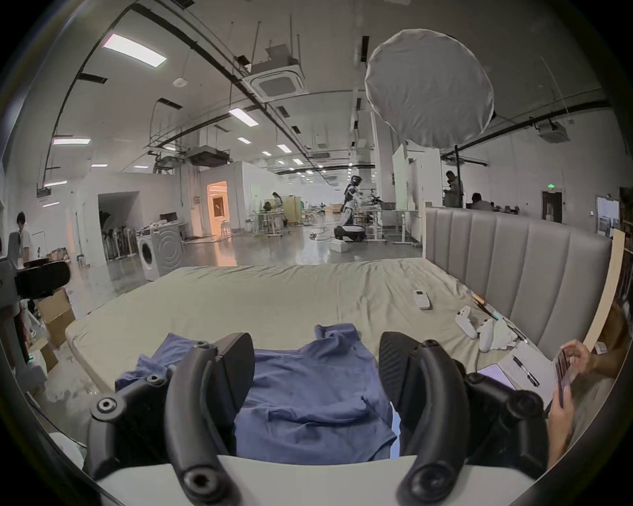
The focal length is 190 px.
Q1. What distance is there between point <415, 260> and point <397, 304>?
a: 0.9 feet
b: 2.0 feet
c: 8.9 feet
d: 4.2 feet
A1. b

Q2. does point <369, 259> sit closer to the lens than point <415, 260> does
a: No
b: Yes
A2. a

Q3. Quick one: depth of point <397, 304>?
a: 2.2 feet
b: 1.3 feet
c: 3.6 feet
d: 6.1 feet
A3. a

